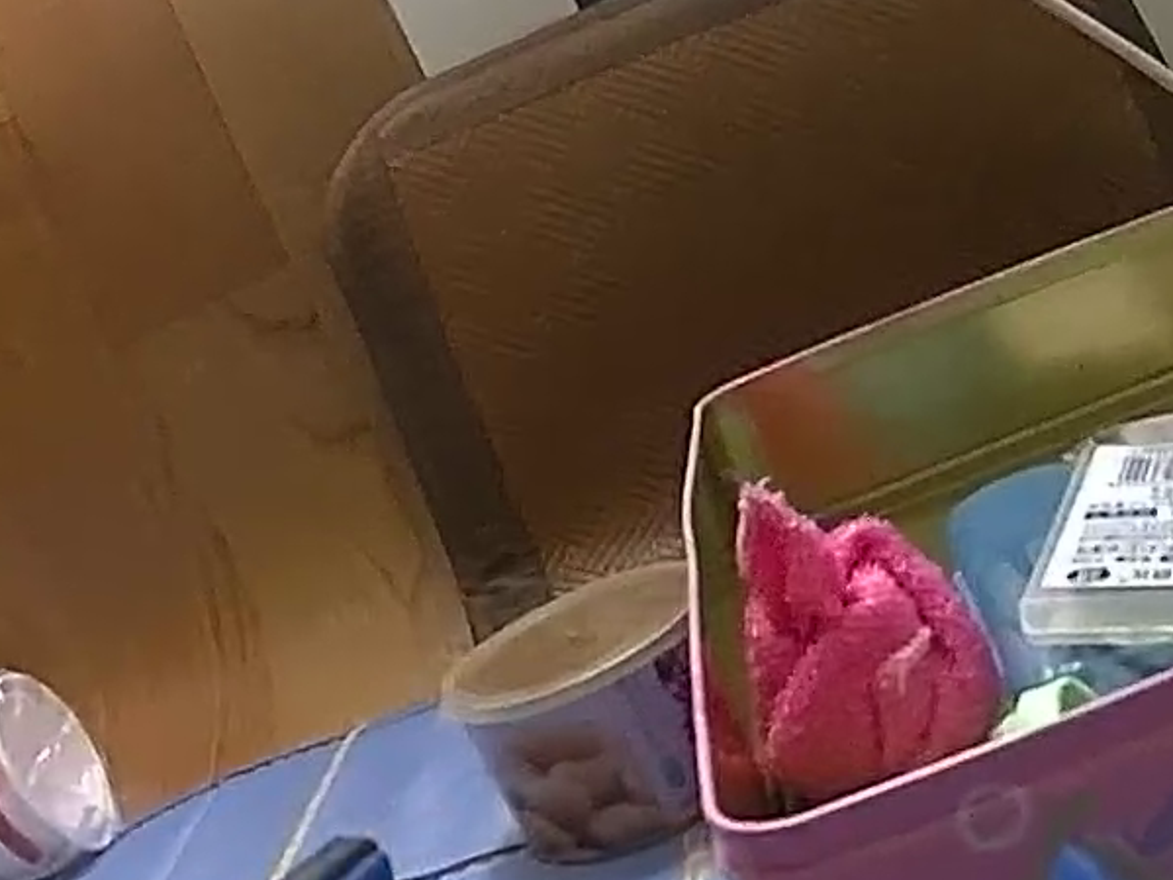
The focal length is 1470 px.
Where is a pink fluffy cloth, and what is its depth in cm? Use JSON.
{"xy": [868, 651], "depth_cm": 33.7}
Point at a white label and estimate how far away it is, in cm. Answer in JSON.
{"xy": [1150, 510], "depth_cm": 33.8}
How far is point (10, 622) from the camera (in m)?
0.653
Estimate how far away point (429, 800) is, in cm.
50.0
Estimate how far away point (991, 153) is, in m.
0.604
